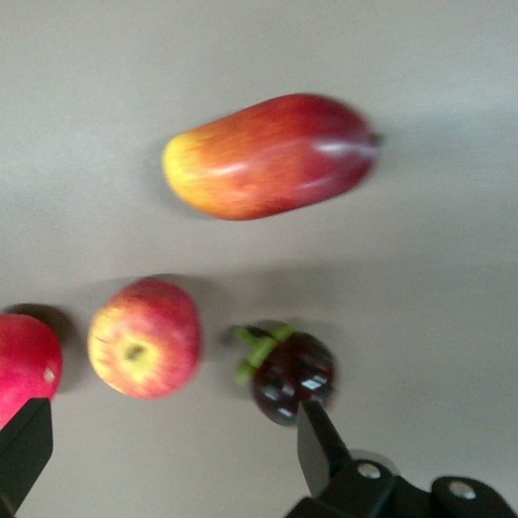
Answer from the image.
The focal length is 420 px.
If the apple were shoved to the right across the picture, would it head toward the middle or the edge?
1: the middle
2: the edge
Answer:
1
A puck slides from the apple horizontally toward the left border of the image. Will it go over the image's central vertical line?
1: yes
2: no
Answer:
2
